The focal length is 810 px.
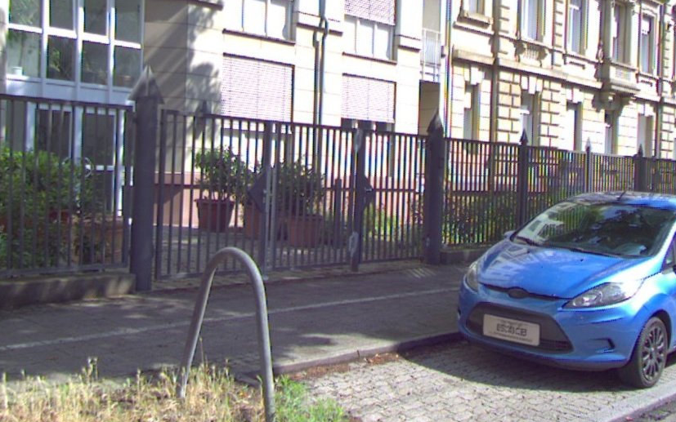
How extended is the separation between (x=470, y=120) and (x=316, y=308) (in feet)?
55.9

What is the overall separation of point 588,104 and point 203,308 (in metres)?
23.9

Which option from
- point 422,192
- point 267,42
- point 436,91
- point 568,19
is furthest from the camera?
point 568,19

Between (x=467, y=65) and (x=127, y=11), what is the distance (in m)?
10.2

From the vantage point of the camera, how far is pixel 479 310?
22.5 feet

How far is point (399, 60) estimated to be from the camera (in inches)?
834

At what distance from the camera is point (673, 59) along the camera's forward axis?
112 ft

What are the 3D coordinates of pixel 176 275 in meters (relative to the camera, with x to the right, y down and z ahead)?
(-1.84, 0.71, 9.17)

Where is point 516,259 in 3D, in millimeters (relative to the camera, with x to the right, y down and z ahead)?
(1502, 394, 7049)

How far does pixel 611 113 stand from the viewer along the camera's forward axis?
3137cm

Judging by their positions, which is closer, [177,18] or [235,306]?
[235,306]

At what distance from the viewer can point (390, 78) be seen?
21.0 meters

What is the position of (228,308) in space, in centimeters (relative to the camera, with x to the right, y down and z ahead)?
(-109, 93, 792)

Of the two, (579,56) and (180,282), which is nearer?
(180,282)

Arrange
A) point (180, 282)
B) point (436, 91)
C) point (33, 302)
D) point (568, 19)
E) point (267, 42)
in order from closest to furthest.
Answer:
point (33, 302), point (180, 282), point (267, 42), point (436, 91), point (568, 19)

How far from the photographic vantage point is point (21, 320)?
6962mm

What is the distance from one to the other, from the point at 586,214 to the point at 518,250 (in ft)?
6.17

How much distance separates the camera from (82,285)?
814cm

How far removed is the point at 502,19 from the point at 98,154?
1848 cm

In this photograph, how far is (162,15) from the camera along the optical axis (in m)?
16.1

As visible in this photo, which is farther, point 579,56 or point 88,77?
point 579,56

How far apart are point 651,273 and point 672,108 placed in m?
30.0

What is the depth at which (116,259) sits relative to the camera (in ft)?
28.1
